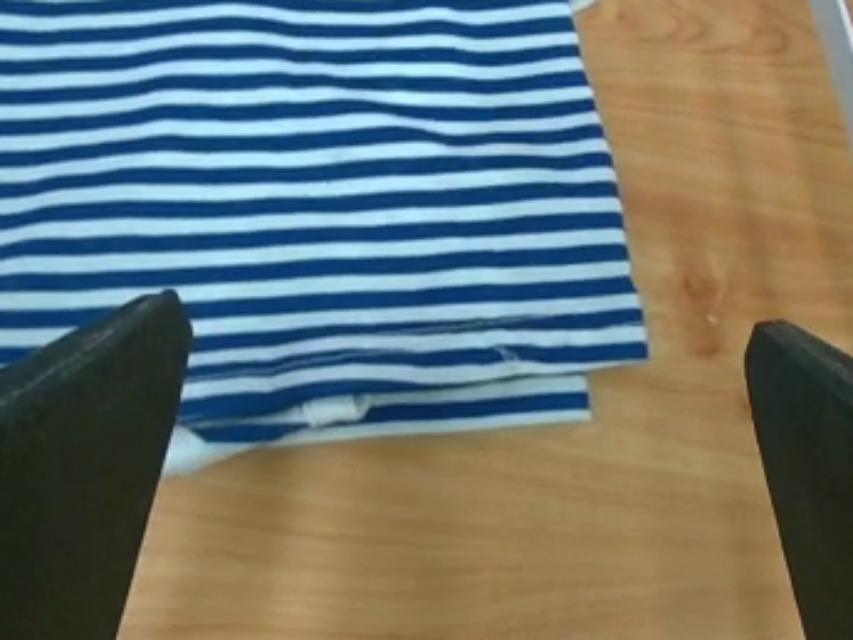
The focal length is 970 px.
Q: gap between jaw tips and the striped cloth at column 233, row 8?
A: About 6.7 inches straight-line.
